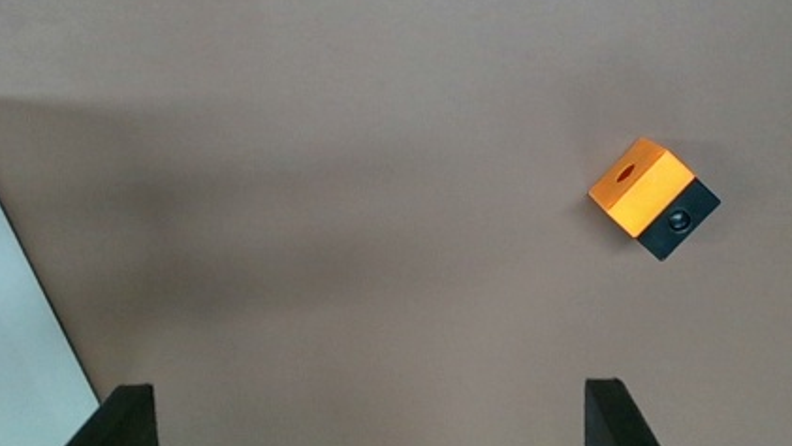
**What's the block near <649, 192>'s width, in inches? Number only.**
3.4

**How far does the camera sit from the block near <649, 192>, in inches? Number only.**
23.3

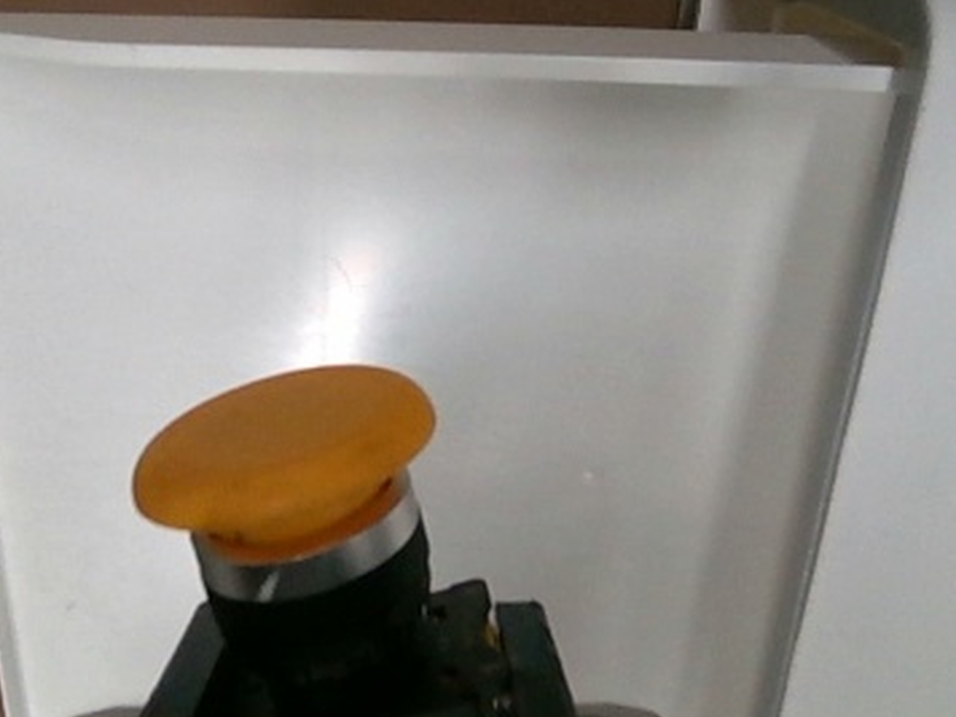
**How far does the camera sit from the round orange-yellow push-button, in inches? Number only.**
5.0

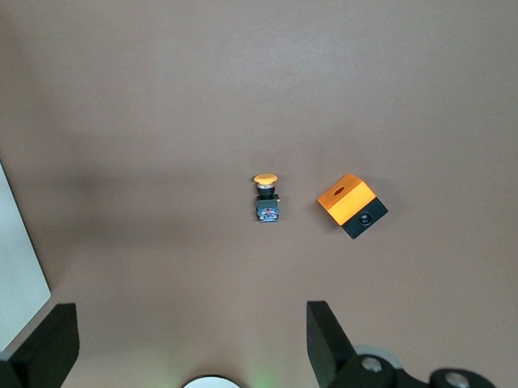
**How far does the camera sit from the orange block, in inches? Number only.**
23.3

